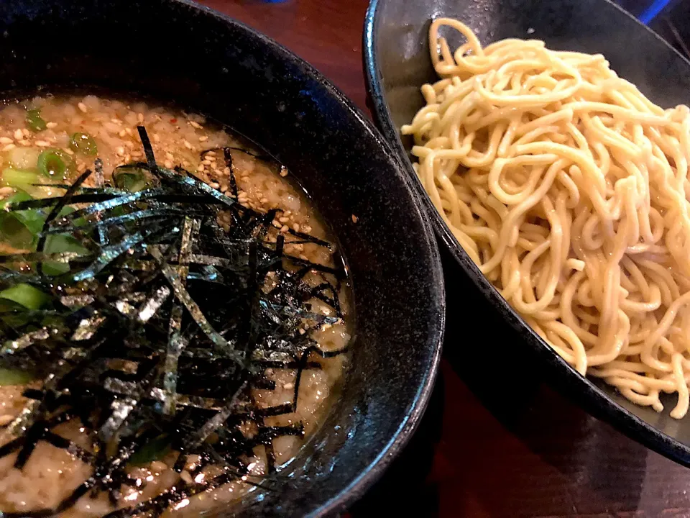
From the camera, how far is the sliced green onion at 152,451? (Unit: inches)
8.1 inches.
